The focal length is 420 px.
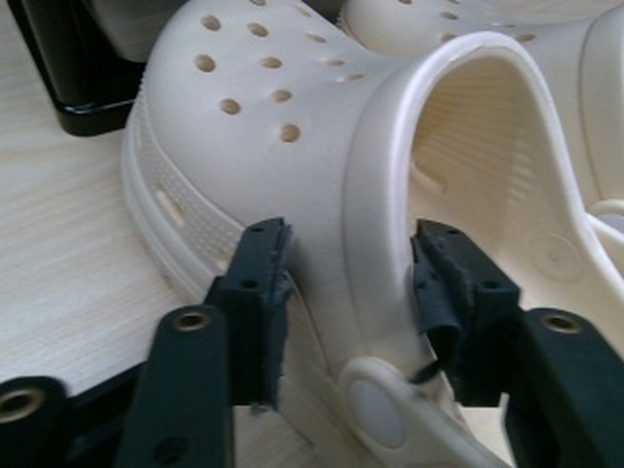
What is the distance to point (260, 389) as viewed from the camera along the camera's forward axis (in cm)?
7.6

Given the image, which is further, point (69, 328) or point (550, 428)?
point (69, 328)

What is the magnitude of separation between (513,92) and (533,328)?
8.9 centimetres

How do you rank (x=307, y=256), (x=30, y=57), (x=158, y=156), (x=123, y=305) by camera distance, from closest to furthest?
(x=307, y=256) → (x=158, y=156) → (x=123, y=305) → (x=30, y=57)

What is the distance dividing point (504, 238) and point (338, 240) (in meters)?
0.093

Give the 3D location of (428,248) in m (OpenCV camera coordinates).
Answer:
(0.025, 0.003, 0.089)

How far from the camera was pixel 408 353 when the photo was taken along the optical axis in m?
0.081

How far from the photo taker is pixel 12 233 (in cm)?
16.7

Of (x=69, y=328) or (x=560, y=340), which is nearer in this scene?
(x=560, y=340)

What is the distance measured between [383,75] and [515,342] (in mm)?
63

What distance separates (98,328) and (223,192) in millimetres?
81

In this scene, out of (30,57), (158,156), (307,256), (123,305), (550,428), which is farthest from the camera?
(30,57)

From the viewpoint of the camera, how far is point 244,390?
0.076 meters

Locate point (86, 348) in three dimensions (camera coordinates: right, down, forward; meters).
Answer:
(-0.078, 0.039, 0.146)

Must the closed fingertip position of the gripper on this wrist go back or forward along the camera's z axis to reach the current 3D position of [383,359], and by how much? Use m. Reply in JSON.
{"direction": "back", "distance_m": 0.029}

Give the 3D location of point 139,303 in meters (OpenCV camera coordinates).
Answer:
(-0.065, 0.026, 0.159)

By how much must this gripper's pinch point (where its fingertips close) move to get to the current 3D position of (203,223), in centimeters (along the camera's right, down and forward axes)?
(-4.0, -1.0, 0.2)

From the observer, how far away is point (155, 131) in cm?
13.0

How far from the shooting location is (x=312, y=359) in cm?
9.7

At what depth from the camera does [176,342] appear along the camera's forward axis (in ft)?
0.207

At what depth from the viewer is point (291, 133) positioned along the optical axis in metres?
0.105

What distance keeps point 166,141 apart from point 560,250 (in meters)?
0.131

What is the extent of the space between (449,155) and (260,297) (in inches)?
4.54

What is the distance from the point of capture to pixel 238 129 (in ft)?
0.374

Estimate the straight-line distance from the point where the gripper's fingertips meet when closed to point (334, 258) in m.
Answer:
0.026

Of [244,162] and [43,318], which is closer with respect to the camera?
[244,162]

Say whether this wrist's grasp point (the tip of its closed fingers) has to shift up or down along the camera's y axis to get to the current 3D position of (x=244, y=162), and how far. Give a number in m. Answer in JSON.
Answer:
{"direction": "up", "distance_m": 0.025}
